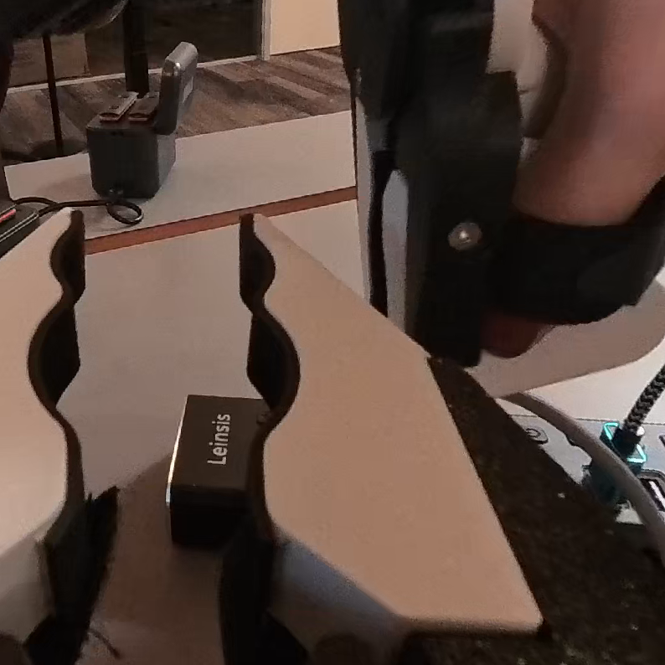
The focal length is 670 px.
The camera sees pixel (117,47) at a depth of 368 cm.
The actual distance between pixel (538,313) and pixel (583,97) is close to 4 cm.
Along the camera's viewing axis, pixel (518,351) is 16 cm out.
